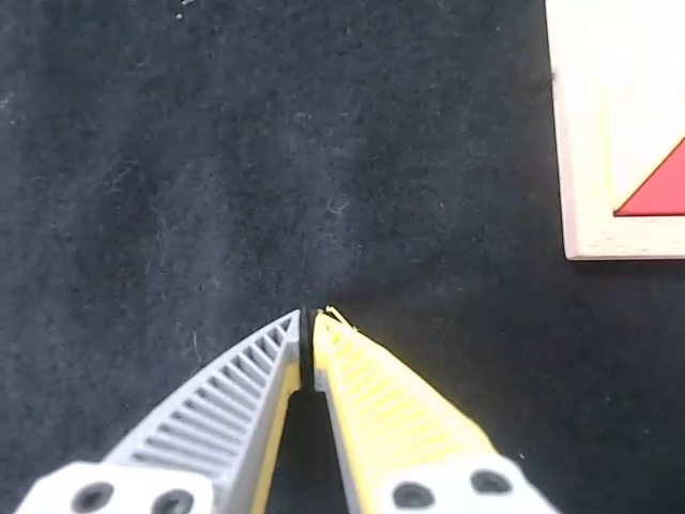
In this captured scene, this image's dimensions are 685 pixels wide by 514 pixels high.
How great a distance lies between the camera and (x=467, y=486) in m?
0.071

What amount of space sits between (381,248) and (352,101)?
4.3cm

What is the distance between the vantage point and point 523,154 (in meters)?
0.136

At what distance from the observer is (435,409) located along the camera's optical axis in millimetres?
89

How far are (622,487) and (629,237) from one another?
6.5cm

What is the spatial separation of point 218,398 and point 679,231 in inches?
4.88

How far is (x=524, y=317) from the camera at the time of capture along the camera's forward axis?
0.430 feet

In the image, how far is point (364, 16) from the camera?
0.463ft

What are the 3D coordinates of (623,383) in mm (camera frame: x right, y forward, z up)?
(77, 129, -35)

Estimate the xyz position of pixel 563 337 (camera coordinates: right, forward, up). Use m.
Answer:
(0.062, 0.130, -0.023)

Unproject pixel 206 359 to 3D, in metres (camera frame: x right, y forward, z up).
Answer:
(-0.033, 0.131, -0.029)

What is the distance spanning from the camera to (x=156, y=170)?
0.138m

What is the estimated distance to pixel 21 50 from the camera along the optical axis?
5.61 inches

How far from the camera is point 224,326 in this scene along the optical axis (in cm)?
13.2

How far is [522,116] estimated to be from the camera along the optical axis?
137 mm

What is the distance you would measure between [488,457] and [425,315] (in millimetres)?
57
